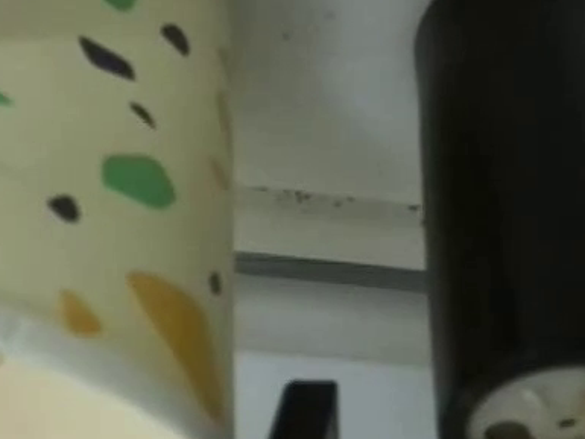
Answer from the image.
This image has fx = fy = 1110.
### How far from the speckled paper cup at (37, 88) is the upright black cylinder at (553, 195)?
74 mm

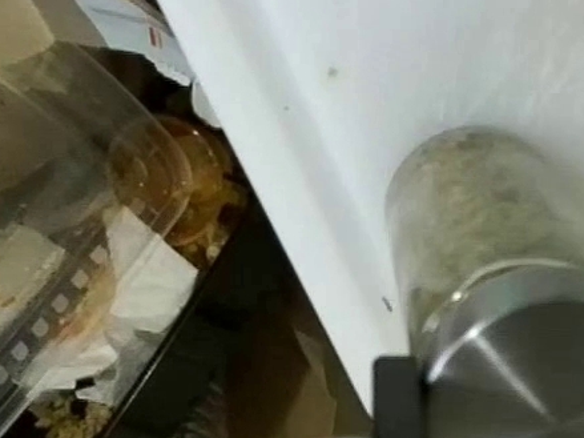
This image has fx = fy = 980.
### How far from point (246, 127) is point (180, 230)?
244 mm

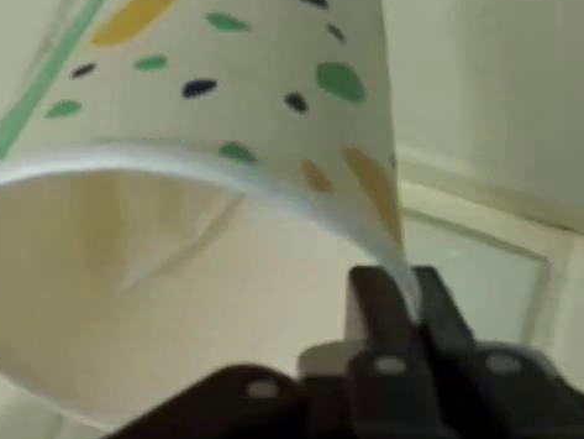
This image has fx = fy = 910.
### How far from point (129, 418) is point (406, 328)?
82 mm

